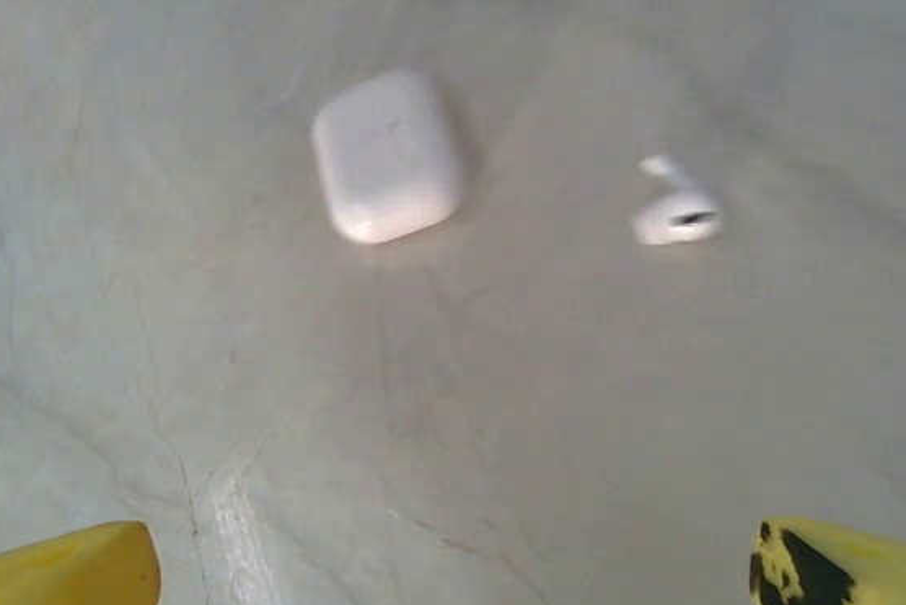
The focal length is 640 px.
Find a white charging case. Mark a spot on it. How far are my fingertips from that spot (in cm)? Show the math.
Where the fingertips would meet: pixel (452, 555), depth: about 9.3 cm
White charging case: pixel (390, 163), depth: about 19.8 cm
Forward = object depth - fingertip depth = 19.8 - 9.3 = 10.5 cm
Right of the fingertips: about -1.8 cm
Down from the fingertips: about -8.1 cm
Total distance = sqrt(forward^2 + right^2 + down^2) = sqrt(10.5^2 + (-1.8)^2 + (-8.1)^2) = 13.4 cm
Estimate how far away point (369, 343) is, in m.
0.201
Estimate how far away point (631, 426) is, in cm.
17.3
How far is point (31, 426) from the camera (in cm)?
21.9
